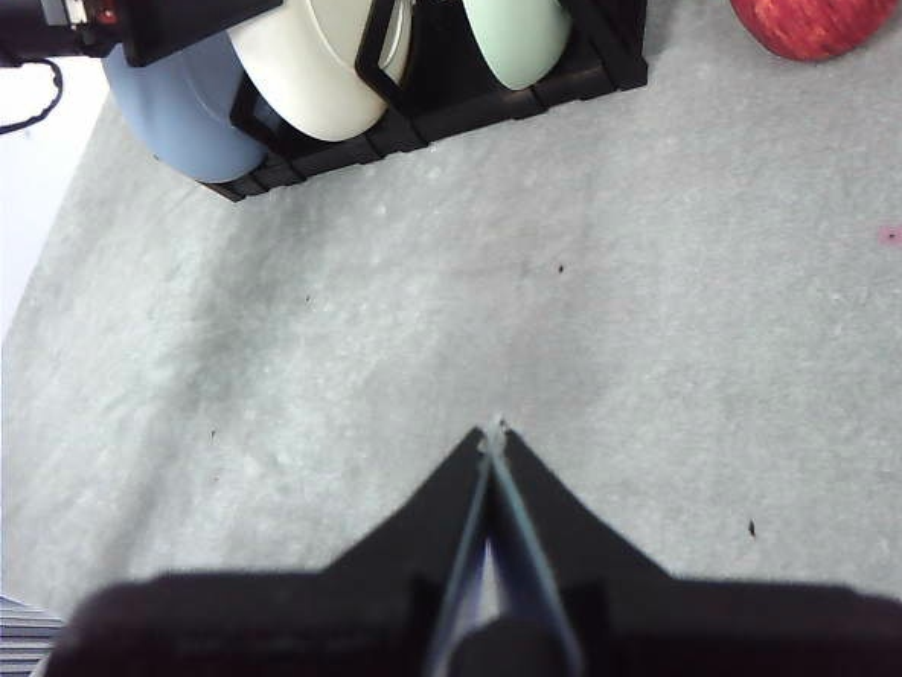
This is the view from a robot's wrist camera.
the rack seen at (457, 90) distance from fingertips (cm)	38.0
